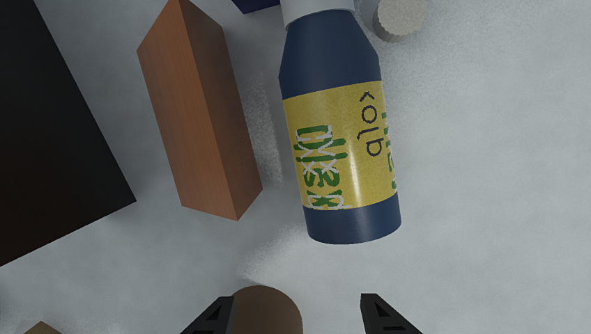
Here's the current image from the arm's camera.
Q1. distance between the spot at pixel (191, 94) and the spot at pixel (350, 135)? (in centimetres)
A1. 6.4

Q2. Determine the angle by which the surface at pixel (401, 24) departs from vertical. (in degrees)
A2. 90

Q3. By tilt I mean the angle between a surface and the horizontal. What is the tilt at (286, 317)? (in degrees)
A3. 83

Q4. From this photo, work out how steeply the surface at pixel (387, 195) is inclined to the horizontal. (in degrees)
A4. 45

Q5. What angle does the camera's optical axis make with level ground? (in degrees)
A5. 79

